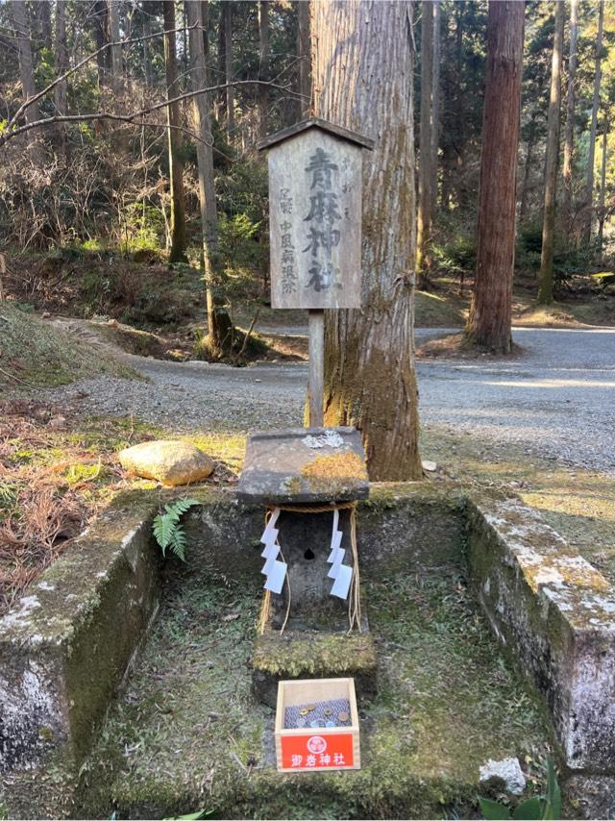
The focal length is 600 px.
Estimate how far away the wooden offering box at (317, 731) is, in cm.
184.6
